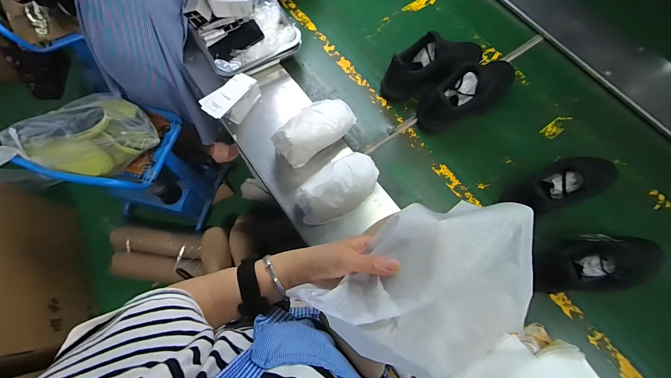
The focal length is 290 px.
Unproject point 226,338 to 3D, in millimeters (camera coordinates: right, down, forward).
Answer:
(-85, 117, 228)

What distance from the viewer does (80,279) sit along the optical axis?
1248mm

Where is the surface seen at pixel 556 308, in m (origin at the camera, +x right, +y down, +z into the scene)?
(0.518, 0.279, 0.681)

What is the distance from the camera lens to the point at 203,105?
0.727 m

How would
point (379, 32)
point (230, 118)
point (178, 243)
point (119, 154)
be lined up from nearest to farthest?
1. point (230, 118)
2. point (119, 154)
3. point (379, 32)
4. point (178, 243)

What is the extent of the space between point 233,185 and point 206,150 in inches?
8.30

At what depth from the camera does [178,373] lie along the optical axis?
0.611 feet

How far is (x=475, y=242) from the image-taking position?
1.140 feet

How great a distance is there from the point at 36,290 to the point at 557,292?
5.252 ft

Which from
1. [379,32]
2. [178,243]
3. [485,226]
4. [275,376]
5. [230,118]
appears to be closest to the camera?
[275,376]

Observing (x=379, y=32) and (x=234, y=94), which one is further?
(x=379, y=32)

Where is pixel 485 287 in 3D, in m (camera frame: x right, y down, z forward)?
(0.203, 0.134, 0.394)

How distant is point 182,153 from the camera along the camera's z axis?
4.569 ft

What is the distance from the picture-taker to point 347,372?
260 millimetres

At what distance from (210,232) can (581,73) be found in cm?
131.2

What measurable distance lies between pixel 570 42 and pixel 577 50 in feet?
0.228

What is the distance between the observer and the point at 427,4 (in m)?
1.006

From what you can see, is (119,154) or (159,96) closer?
(119,154)

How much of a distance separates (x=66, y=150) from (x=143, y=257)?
20.45 inches

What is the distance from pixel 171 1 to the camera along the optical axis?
30.47 inches

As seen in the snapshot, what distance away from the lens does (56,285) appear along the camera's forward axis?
1076mm

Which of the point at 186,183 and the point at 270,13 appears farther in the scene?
the point at 186,183

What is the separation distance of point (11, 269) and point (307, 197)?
1.064m
